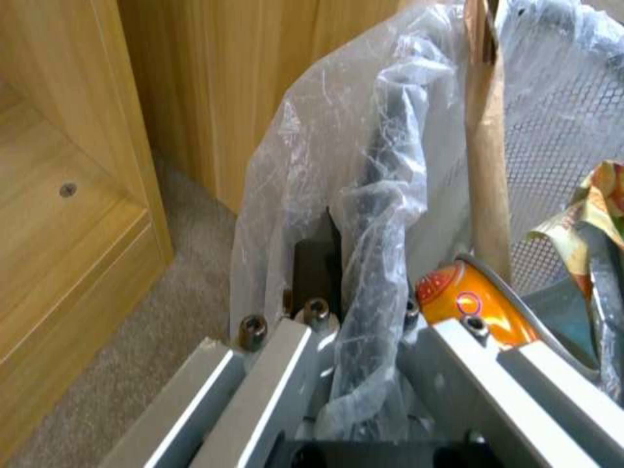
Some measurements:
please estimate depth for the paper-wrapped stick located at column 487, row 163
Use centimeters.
~14.7 cm.
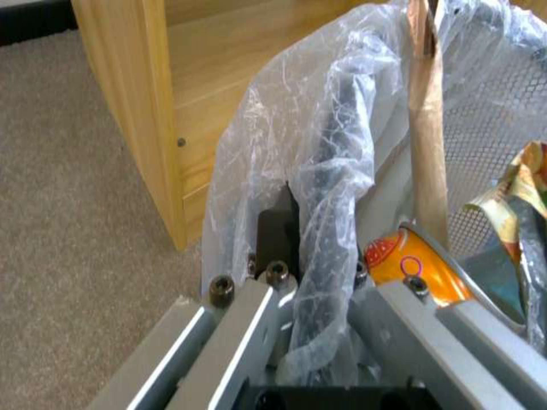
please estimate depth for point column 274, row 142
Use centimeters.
~15.0 cm.
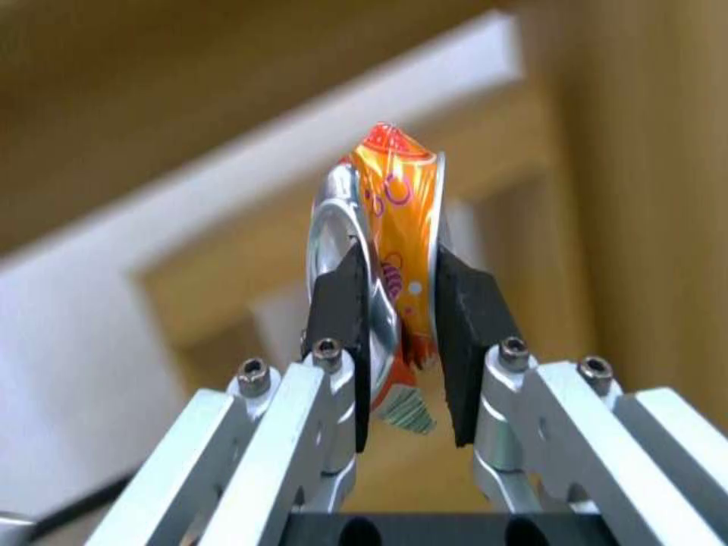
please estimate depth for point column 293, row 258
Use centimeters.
~43.5 cm.
